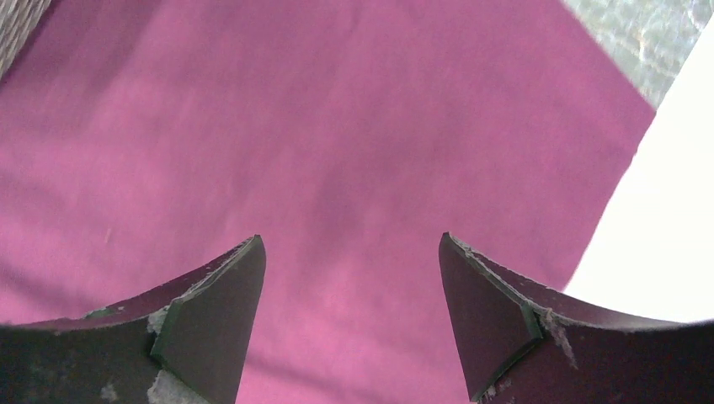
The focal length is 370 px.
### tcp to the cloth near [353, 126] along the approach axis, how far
roughly 9.2 cm

